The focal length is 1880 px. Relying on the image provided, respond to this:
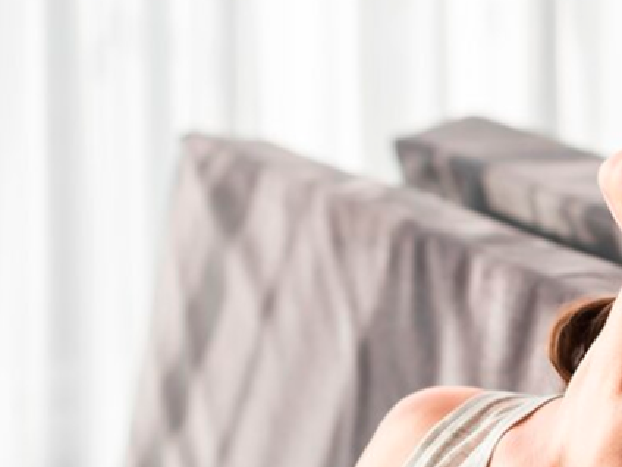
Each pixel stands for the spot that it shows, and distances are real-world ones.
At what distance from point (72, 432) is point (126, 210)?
0.35m

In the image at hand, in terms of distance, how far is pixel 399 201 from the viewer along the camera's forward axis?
180 centimetres

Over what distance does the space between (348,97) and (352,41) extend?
3.5 inches

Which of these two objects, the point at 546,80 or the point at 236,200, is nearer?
the point at 236,200

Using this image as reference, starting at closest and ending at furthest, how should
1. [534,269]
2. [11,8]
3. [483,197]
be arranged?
[534,269]
[483,197]
[11,8]

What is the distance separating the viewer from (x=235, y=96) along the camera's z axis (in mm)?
2891

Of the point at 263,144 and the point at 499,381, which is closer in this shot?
the point at 499,381

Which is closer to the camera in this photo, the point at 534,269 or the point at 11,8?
the point at 534,269

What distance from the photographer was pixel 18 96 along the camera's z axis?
278cm

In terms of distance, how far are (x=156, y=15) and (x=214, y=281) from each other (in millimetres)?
856

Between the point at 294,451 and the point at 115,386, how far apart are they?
1.09m

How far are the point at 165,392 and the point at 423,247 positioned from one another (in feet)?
1.83

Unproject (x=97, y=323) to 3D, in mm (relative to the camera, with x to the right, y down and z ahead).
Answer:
(-320, 135, 2871)

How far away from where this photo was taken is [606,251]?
1.66 m

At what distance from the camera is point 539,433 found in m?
1.35

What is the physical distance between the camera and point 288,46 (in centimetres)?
293

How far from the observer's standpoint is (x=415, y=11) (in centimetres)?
300

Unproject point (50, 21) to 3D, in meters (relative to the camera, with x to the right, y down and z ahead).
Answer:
(-0.38, -0.31, 2.76)

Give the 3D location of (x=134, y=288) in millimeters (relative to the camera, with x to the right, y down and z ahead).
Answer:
(-267, 83, 2881)

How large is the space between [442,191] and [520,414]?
2.03 ft

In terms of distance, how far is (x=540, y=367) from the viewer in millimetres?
1500

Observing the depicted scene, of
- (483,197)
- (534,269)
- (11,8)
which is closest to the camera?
(534,269)

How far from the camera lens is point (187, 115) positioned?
2877 millimetres
